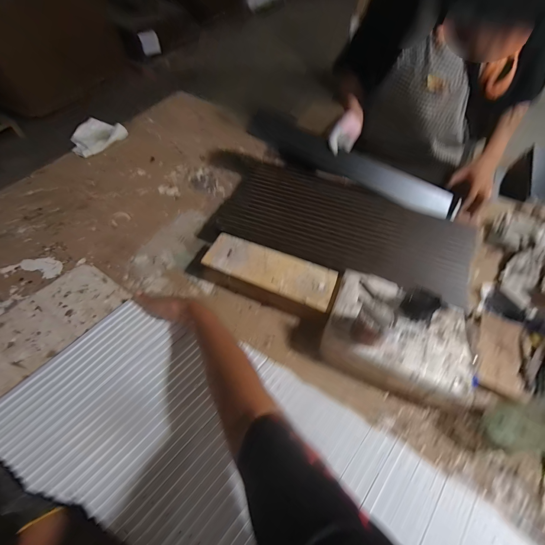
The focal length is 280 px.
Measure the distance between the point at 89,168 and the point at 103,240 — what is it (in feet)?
0.816

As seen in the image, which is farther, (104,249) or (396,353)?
(104,249)

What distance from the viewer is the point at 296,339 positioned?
0.636m

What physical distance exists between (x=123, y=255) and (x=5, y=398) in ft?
1.242

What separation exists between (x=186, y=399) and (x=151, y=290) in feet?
1.089

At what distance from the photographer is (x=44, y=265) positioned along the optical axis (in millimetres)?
649

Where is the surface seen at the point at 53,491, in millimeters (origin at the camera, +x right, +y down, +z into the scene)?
(-277, 277, 351)

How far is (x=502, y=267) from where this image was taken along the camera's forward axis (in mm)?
738

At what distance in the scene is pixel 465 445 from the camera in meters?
0.525

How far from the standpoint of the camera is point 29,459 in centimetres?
36.9

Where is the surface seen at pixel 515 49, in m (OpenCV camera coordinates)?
(0.527, -0.485, 0.604)

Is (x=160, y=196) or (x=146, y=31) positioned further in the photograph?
(x=146, y=31)

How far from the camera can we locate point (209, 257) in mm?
668

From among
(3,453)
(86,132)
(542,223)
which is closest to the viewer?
(3,453)

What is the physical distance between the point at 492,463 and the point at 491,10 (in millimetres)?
913

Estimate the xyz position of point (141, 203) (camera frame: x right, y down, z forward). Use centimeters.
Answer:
(-38.7, -20.4, 81.7)

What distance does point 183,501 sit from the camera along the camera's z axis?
0.359m

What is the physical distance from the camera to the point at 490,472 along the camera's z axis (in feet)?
1.650

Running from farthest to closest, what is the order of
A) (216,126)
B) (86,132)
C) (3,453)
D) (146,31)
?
1. (146,31)
2. (216,126)
3. (86,132)
4. (3,453)

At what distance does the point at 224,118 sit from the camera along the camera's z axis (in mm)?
1037

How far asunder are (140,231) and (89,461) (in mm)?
535

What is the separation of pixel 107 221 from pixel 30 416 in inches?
19.92

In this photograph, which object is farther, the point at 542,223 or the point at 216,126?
the point at 216,126
